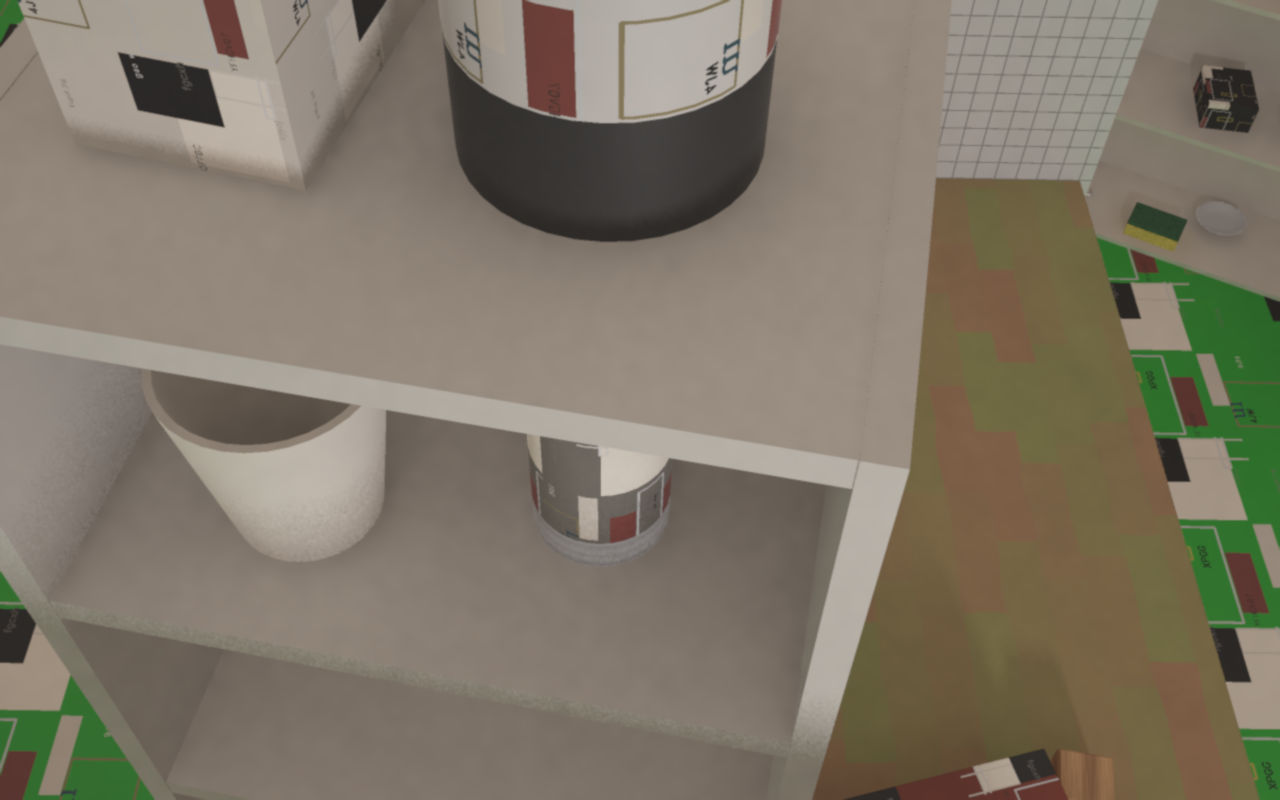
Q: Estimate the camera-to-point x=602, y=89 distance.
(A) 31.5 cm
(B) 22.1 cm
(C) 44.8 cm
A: A
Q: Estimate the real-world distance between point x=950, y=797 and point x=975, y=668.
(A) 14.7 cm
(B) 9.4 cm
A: A
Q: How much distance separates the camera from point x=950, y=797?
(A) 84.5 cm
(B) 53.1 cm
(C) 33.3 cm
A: A
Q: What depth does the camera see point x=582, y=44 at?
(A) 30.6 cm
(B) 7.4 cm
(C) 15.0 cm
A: A
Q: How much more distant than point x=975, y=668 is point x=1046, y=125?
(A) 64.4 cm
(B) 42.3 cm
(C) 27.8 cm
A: C
